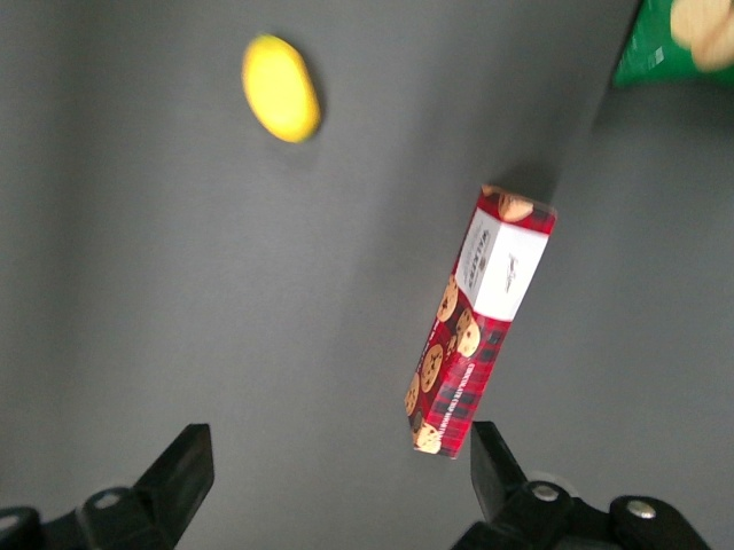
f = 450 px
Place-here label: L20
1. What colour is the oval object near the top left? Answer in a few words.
Bright yellow.
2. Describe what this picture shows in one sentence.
A robot gripper's two black fingers reach in from the bottom edge over a plain grey surface holding a red cookie box, a yellow oval object and part of a green package.
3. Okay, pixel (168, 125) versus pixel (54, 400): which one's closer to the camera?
Pixel (168, 125) is closer.
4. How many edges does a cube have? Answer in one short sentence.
A cube has twelve edges.
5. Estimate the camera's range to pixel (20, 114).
42.3 cm from the camera.
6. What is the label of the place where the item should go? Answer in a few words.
L20
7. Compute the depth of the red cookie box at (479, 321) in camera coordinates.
Looks like 35.1 cm.
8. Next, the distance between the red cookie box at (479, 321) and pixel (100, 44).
The distance is about 41.7 cm.
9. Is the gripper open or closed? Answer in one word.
Open
